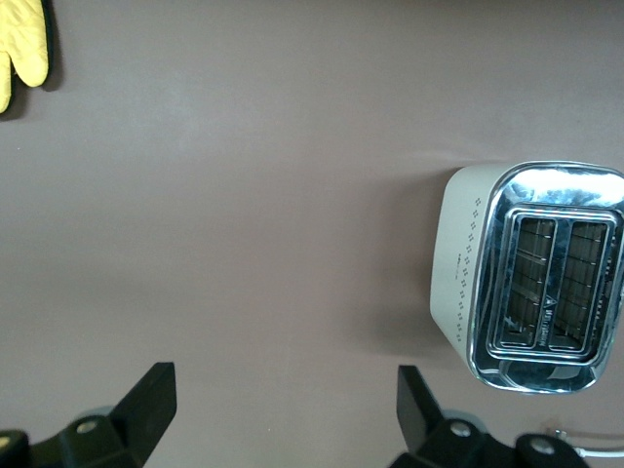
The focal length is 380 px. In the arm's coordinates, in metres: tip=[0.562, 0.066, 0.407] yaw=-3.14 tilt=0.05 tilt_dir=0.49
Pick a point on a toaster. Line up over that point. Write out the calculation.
Toaster: at (527, 273)
Going straight down, the gripper lands at: (316, 237)
Error right in the image ≈ 0.241 m
Error up in the image ≈ -0.019 m
Image right, in the arm's axes = (cos(yaw), sin(yaw)) = (cos(-3.14), sin(-3.14)) = (-1.000, -0.002)
Image up, in the arm's axes = (-sin(yaw), cos(yaw)) = (0.002, -1.000)
Move = error right × image right + error up × image up = 0.241 × (-1.000, -0.002) + (-0.019) × (0.002, -1.000) = (-0.241, 0.019) m
Target = tip + move = (0.562, 0.066) + (-0.241, 0.019) = (0.321, 0.085) m
Distance to move = √((-0.241)² + 0.019²) = 0.242 m
Already lined up (within 0.02 m)? 0.242 ≥ 0.02, so no
